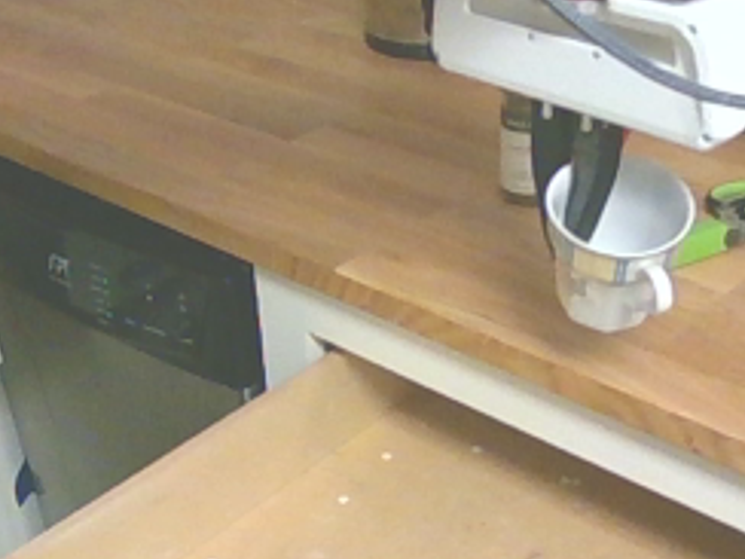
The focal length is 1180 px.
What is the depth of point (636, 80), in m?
0.612
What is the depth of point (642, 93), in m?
0.612
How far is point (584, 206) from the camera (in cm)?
67.9
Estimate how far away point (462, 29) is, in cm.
68.5
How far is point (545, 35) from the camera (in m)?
0.644
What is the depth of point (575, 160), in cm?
67.1
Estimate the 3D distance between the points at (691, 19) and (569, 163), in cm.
12.9
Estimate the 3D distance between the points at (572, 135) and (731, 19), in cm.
12.1
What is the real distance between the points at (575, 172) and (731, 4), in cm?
13.7
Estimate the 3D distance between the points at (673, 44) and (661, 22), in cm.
1.2
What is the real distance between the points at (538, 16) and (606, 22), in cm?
4.5
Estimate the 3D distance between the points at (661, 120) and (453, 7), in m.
0.150
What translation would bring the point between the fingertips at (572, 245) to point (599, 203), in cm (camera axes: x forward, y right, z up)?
-2.3, 1.3, 2.3
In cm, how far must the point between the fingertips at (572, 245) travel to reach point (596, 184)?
5.0
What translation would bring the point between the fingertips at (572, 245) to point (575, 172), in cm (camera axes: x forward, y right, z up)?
-3.8, -0.3, 3.9
